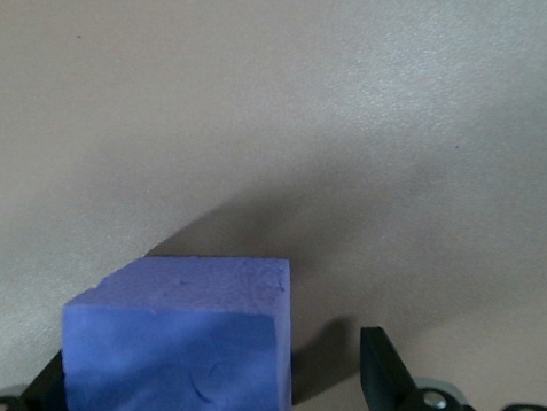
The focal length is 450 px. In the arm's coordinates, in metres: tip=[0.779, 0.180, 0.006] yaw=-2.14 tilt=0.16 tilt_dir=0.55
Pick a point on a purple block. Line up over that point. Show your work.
Purple block: at (178, 346)
Going straight down, the gripper lands at: (231, 334)
Gap right in the picture: about -0.002 m
Gap up in the picture: about 0.020 m (as if seen from straight overhead; perspective puts the point's pixel below the landing spot)
Picture right, in the arm's axes = (cos(yaw), sin(yaw)) = (cos(-2.14), sin(-2.14)) = (-0.539, -0.842)
Picture up, in the arm's axes = (-sin(yaw), cos(yaw)) = (0.842, -0.539)
Move = gap right * picture right + gap up * picture up = -0.002 * (-0.539, -0.842) + 0.020 * (0.842, -0.539) = (0.018, -0.009) m
Target = tip + move = (0.779, 0.180) + (0.018, -0.009) = (0.797, 0.171) m
Length of the move = sqrt(0.018^2 + (-0.009)^2) = 0.02012 m
Already lined up (within 0.02 m)? 0.02012 >= 0.02, so no
